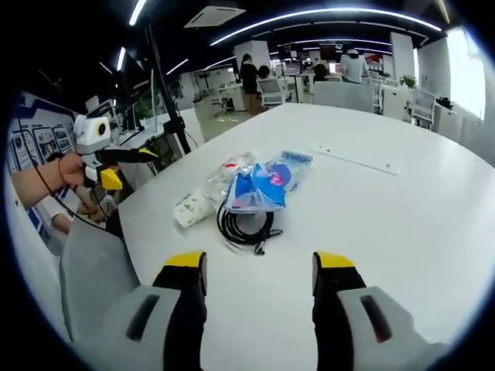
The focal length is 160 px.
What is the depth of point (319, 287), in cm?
6.4
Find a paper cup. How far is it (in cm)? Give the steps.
Location: (195, 206)
Edge pixels: (183, 198), (200, 220)
Span in pixels = sqrt((200 - 183)^2 + (220 - 198)^2) = 28 px
Actual span ≈ 5.6 cm
Depth = focal length * actual span / span in pixels = 160 * 5.6 / 28 = 32.0 cm
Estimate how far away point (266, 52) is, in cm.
422.4
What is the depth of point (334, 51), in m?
2.108
